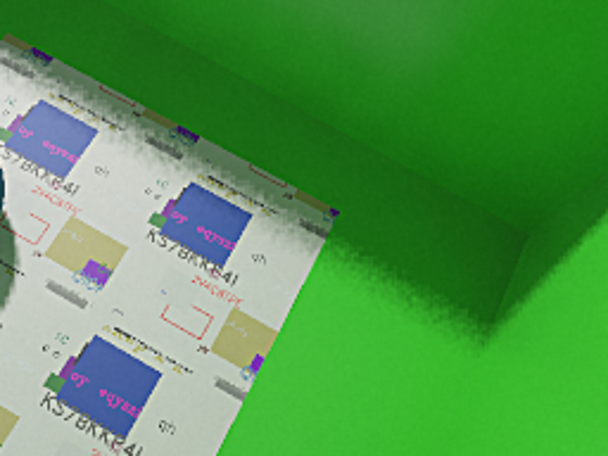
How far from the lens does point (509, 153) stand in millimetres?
421

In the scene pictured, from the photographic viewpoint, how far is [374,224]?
455mm

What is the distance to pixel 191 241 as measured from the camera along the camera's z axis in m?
0.430

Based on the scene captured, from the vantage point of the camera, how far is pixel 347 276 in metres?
0.441

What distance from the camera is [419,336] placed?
0.438m

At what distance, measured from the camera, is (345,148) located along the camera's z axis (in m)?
0.469

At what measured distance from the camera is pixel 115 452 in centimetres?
38.5

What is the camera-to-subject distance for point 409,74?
0.405 m

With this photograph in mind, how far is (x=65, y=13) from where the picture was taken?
0.464 meters
